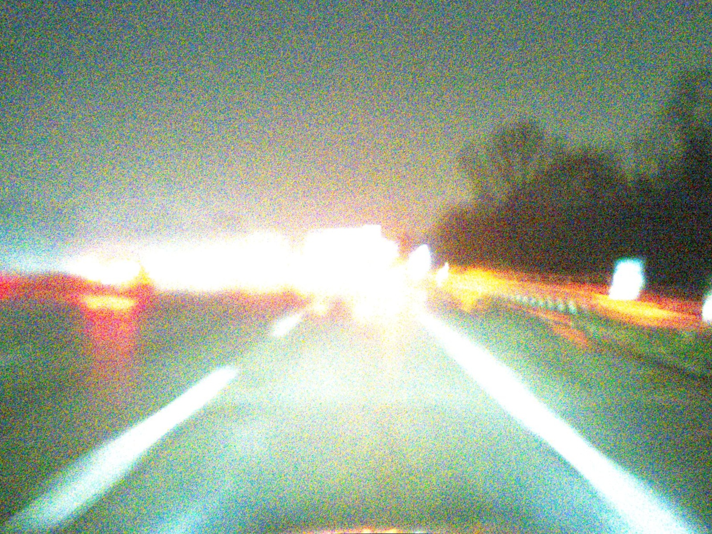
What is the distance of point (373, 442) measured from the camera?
21.3 ft

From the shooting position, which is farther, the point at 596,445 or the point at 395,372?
the point at 395,372

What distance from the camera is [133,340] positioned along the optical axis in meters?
14.3

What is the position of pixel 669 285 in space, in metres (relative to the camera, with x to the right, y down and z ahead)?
(7.72, 0.45, 17.38)

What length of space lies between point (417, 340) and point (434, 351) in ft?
5.38

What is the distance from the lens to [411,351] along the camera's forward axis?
13308mm

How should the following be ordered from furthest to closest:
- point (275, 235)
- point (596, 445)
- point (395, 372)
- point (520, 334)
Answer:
point (275, 235) > point (520, 334) > point (395, 372) > point (596, 445)

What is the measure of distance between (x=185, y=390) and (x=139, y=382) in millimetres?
803

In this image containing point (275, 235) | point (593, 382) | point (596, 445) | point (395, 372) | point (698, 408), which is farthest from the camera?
point (275, 235)

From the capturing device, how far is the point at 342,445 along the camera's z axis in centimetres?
648

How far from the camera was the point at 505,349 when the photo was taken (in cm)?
1353

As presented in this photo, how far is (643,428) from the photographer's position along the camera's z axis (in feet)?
22.6

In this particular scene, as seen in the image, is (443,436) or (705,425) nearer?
(443,436)

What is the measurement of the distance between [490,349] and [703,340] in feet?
13.3

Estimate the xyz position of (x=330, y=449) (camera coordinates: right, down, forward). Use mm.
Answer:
(-224, 1526, 6333)

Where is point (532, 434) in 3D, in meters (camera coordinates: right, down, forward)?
(1.64, 1.49, 6.63)

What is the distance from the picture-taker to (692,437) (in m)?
6.56

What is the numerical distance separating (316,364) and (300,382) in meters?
1.67

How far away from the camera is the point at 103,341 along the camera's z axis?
563 inches

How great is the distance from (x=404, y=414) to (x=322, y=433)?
1147mm

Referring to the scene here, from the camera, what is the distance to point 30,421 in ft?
23.7

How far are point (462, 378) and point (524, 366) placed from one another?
5.95 ft

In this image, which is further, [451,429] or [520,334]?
[520,334]
